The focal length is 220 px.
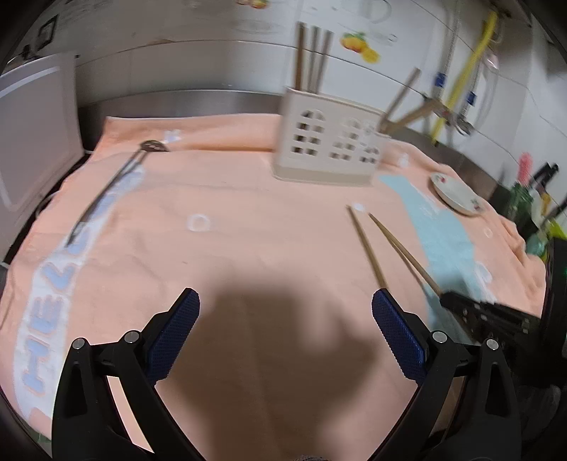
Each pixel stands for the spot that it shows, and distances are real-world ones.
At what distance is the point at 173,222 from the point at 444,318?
33.4 centimetres

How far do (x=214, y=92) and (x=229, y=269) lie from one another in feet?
1.100

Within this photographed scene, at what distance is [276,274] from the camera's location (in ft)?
0.668

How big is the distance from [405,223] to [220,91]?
40.6 cm

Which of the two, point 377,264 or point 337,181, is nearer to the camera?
point 377,264

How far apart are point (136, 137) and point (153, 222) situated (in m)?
0.262

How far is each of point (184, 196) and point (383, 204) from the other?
314 millimetres

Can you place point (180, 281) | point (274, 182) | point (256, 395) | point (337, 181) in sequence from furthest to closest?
point (337, 181) > point (274, 182) > point (180, 281) > point (256, 395)

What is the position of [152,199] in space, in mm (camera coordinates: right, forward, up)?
(-164, 231, 36)

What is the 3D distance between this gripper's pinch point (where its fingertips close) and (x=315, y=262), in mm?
100

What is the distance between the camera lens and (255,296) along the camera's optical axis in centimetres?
18.1

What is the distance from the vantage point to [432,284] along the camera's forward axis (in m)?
0.225

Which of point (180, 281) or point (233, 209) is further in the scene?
point (233, 209)

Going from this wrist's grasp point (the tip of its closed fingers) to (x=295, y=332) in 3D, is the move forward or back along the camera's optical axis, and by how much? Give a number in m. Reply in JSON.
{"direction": "forward", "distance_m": 0.033}

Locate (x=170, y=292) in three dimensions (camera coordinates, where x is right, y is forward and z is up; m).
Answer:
(-0.099, 0.163, -0.054)

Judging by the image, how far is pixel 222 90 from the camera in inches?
13.31

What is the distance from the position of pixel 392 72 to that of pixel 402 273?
1.472 ft

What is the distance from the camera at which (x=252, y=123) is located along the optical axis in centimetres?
37.5

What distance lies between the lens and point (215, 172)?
315 millimetres

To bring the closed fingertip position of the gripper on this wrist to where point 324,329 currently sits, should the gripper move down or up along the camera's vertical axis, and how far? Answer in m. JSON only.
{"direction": "down", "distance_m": 0.050}

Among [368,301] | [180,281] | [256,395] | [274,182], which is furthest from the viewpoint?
[274,182]

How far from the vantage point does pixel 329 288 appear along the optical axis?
20.3 cm

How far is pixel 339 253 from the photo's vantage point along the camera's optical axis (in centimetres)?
24.1

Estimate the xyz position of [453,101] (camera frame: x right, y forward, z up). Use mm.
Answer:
(465, 392, 355)

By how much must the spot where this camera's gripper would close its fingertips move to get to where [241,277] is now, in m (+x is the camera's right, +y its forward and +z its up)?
(-0.041, 0.063, -0.009)

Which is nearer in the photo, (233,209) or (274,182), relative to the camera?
(233,209)

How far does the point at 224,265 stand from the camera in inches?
7.82
